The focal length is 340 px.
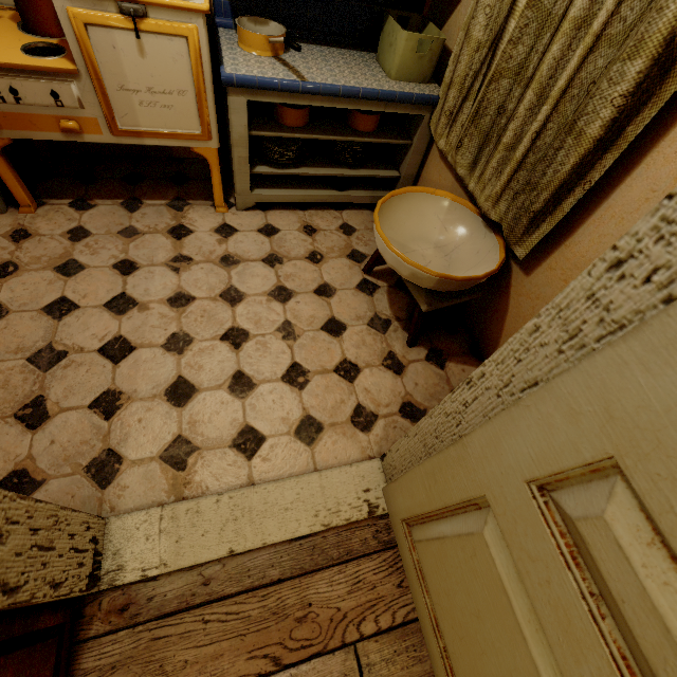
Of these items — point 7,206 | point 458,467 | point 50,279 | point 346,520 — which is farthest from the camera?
point 7,206

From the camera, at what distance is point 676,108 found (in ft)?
3.49

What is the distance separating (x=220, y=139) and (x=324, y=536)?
106 inches

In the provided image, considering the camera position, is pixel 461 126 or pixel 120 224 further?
pixel 120 224

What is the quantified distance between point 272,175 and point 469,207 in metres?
1.39

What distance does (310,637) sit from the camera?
1.20 metres

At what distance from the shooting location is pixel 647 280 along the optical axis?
476 mm

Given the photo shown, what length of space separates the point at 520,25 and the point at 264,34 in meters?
1.42

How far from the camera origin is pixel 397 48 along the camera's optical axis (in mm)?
1909

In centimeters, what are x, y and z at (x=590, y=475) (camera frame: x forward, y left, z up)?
(58, -43, -23)

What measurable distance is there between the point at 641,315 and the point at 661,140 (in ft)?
3.53

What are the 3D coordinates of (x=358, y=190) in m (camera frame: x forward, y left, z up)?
(2.51, -0.15, 1.10)

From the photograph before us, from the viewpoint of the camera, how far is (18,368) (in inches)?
60.0

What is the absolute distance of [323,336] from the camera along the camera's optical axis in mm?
1911

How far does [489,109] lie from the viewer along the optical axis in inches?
64.4

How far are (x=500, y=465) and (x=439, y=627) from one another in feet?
2.65

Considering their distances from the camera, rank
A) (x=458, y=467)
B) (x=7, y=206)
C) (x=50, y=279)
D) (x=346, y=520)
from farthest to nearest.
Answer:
(x=7, y=206) → (x=50, y=279) → (x=346, y=520) → (x=458, y=467)

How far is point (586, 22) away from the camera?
1.22 meters

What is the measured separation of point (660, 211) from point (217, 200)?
2314mm

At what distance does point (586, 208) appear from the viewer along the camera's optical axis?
1363 millimetres

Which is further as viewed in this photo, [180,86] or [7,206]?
[7,206]

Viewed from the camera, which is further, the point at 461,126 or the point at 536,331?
the point at 461,126

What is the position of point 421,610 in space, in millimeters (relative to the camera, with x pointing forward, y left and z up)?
(1229, -302, -989)
